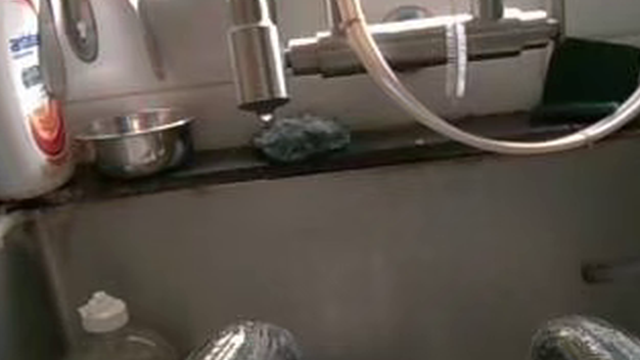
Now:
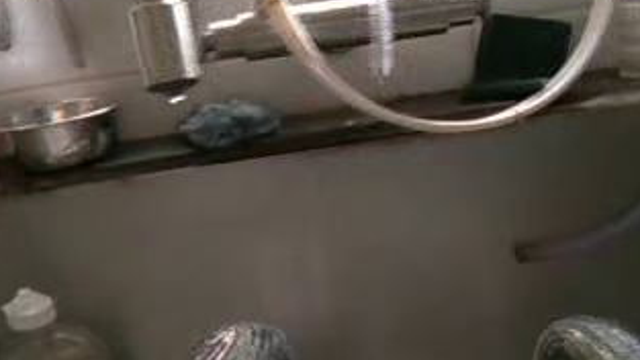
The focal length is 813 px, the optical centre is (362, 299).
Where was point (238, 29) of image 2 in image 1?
[316, 47]
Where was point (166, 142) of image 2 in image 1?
[240, 154]
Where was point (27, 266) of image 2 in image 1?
[102, 271]
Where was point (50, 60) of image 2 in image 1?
[132, 71]
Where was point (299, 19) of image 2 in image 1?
[376, 38]
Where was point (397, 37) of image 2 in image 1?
[471, 59]
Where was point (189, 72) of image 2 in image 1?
[282, 92]
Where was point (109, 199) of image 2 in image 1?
[183, 208]
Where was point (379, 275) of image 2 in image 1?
[442, 291]
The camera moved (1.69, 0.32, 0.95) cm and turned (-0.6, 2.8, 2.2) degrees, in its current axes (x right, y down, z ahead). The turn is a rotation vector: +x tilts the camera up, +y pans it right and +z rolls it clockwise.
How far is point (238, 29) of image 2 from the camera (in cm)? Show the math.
Same point in image 1: (316, 47)
Lens distortion: small
With the camera's turn undone = (316, 47) rotated by (0.6, -2.8, -2.2) degrees = (266, 39)
Parallax in x = 266 − 238 = 28 px
Pixels from centre = 266 − 362 = -96 px
Depth = (focal length × move right − pixels from centre × move ahead) / parallax = (813 × 1.69 − (-96) × 0.95) / 28 = (1373.97 − (-91.2)) / 28 = 1465.17 / 28 = 52.3 cm
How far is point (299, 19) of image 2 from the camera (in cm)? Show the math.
Same point in image 1: (376, 38)
Lens distortion: small
With the camera's turn undone = (376, 38) rotated by (0.6, -2.8, -2.2) degrees = (326, 29)
Parallax in x = 326 − 299 = 27 px
Pixels from centre = 326 − 362 = -36 px
Depth = (focal length × move right − pixels from centre × move ahead) / parallax = (813 × 1.69 − (-36) × 0.95) / 27 = (1373.97 − (-34.2)) / 27 = 1408.17 / 27 = 52.2 cm
